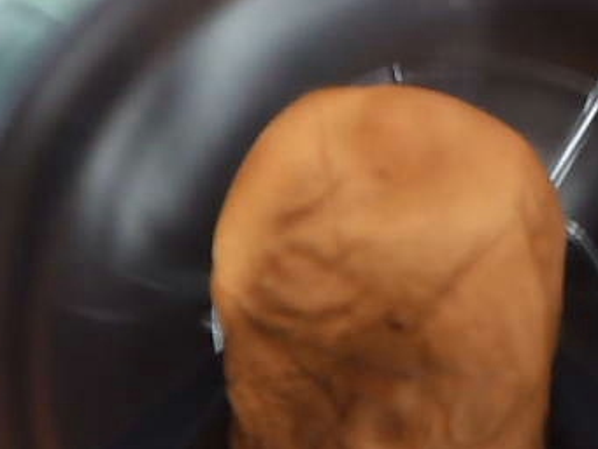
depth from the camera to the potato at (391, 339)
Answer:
Looks like 9.4 cm.
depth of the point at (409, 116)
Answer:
Looks like 10.1 cm.
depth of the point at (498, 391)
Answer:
Looks like 9.2 cm.
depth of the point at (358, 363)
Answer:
Looks like 9.4 cm.
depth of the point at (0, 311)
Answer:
Looks like 13.5 cm.
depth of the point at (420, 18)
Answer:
Looks like 13.5 cm.
